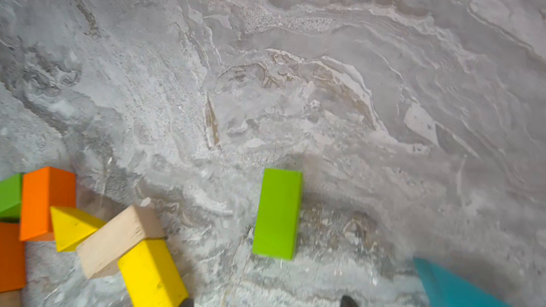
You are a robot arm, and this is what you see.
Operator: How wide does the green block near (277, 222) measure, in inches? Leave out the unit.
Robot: 1.2
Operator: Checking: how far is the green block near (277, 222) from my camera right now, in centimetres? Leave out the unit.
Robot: 18.6
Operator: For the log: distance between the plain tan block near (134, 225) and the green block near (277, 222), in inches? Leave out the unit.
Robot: 4.6
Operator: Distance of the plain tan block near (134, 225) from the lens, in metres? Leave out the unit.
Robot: 0.209
